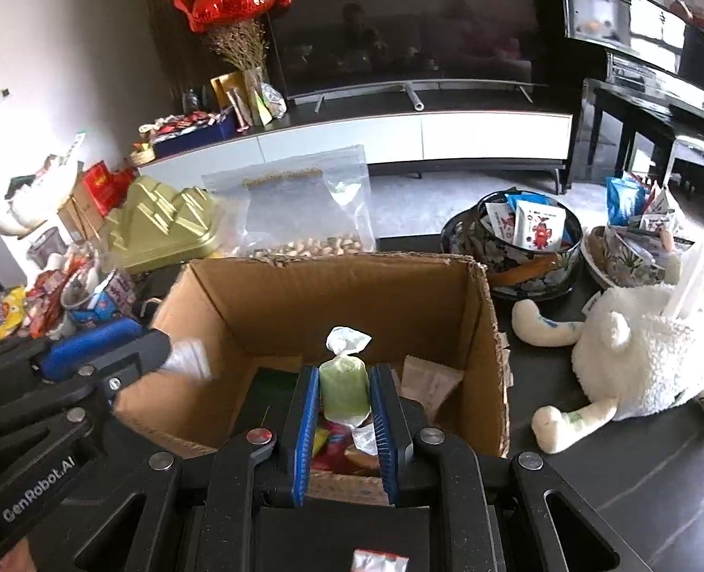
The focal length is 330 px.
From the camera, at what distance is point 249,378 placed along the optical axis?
0.328 m

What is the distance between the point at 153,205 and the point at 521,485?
0.457 meters

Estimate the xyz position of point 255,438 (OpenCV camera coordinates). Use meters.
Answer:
(-0.025, 0.040, 0.076)

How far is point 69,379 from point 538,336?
1.243ft

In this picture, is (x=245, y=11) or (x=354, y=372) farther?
(x=245, y=11)

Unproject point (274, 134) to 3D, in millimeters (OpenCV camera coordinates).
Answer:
(-298, -591, 1157)

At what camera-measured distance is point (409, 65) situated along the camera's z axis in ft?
3.919

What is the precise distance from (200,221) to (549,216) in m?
0.434

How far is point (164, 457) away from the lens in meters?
0.064

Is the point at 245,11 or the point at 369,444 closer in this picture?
the point at 369,444

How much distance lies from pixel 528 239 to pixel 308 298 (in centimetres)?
26.0

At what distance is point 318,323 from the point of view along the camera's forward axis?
0.287 meters

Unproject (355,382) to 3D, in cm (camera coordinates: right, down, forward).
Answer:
(0.1, 3.5, 11.7)

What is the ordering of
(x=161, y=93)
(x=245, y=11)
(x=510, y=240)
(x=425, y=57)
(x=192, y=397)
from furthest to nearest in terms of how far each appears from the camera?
(x=161, y=93) → (x=425, y=57) → (x=245, y=11) → (x=510, y=240) → (x=192, y=397)

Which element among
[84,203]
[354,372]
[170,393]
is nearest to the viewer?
[354,372]

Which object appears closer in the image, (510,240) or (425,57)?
(510,240)

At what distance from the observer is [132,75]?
2.080 meters

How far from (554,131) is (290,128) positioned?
3.524ft

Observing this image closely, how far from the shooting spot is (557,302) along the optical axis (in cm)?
35.2

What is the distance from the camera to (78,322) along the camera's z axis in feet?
0.944

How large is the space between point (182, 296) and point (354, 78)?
4.523 feet

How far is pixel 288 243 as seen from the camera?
41.0cm

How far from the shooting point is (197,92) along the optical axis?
130.4cm
